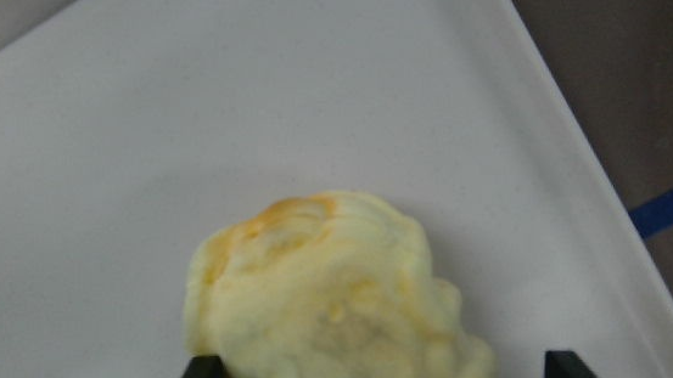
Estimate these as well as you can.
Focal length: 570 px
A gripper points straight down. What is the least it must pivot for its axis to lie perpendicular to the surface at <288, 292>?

18°

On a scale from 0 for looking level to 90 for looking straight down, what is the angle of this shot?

81°

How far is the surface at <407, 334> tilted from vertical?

71°

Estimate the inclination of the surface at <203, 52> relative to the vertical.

90°

